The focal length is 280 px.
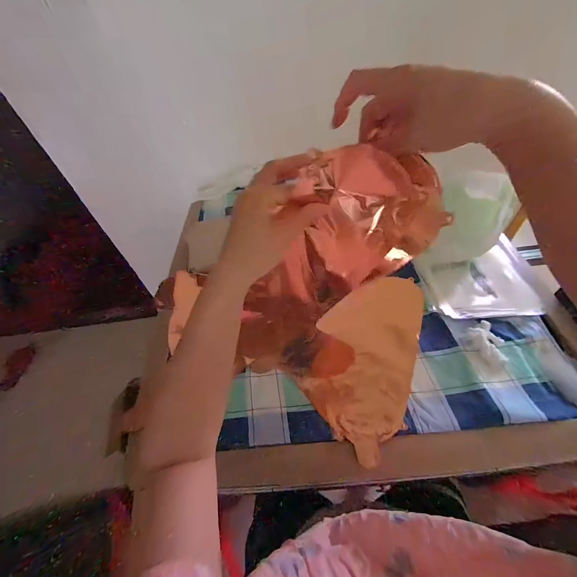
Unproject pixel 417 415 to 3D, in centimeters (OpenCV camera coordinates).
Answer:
(23.5, 23.1, 51.6)

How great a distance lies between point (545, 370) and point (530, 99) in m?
0.560

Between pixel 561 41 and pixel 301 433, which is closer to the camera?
pixel 301 433

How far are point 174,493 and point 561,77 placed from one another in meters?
1.592

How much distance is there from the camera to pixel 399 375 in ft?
1.831

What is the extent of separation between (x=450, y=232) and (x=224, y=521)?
2.510ft

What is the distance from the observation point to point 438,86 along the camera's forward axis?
0.235 m

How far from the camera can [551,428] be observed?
0.445 metres

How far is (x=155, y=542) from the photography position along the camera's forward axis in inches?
9.22

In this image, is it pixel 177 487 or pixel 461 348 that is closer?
pixel 177 487

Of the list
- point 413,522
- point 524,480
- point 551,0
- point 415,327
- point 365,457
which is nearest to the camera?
point 413,522

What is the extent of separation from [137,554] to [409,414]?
450 mm

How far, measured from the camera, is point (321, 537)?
38.4 centimetres

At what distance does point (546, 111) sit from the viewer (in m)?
0.204

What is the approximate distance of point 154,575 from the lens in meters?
0.220

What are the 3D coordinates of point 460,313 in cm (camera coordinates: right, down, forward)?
(38.1, 5.6, 62.5)

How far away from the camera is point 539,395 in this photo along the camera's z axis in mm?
523

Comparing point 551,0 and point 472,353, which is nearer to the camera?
point 472,353

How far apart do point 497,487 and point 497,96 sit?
0.455 m

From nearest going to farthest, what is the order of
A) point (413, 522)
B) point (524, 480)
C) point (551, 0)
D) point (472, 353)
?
1. point (413, 522)
2. point (524, 480)
3. point (472, 353)
4. point (551, 0)

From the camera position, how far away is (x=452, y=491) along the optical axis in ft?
1.331

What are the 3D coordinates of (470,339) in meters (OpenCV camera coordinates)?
(0.373, 0.104, 0.580)

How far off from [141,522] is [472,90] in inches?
17.36
